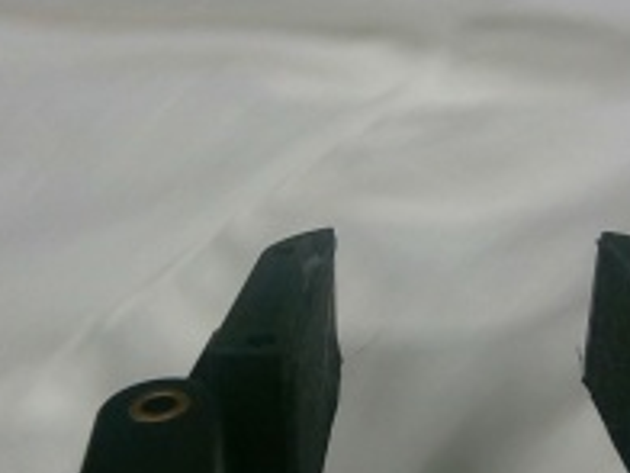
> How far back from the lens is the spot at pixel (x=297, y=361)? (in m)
Approx. 0.079 m.
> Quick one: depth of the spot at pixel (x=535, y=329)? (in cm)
Approx. 21.4 cm.
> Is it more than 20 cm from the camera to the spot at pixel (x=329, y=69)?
Yes.
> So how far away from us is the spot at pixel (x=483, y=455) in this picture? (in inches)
Approx. 7.5 in.
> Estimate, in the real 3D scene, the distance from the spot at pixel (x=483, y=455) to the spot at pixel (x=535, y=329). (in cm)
Approx. 4.5 cm.
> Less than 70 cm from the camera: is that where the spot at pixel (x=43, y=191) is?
Yes.
